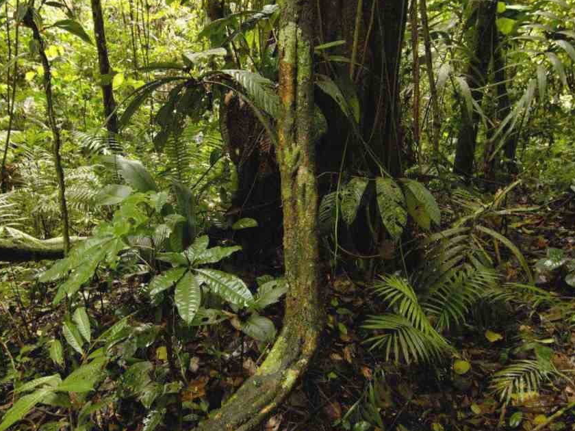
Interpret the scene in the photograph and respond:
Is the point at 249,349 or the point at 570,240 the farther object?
the point at 570,240

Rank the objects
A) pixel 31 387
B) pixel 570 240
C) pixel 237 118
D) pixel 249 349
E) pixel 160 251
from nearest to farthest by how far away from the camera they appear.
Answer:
pixel 31 387
pixel 160 251
pixel 249 349
pixel 237 118
pixel 570 240

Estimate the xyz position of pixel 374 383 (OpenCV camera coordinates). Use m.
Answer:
(0.42, 0.83, 2.18)

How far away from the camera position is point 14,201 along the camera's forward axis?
142 inches

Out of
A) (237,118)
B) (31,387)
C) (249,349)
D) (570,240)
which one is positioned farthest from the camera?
(570,240)

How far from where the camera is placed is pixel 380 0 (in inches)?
98.5

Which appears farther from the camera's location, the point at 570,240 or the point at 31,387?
the point at 570,240

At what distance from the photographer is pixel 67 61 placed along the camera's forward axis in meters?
6.32

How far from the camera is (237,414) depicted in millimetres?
1432

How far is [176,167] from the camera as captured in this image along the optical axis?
2991mm

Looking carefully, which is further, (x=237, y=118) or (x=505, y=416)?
(x=237, y=118)

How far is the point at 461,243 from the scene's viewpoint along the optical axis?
268 centimetres

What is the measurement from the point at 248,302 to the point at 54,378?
0.81m

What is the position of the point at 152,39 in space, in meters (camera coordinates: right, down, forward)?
(-2.34, -3.03, 7.27)

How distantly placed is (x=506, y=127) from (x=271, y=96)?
114 inches

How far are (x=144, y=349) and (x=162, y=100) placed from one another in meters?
2.62

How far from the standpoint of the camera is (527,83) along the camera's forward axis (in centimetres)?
377

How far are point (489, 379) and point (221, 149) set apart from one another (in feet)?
7.25

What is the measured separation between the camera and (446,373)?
2321mm

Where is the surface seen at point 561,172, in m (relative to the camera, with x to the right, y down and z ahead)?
(2.25, -0.36, 3.95)

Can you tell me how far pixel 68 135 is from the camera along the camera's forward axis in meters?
5.16

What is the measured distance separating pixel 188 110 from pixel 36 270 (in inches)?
61.6

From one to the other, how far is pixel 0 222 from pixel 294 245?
2.78 metres
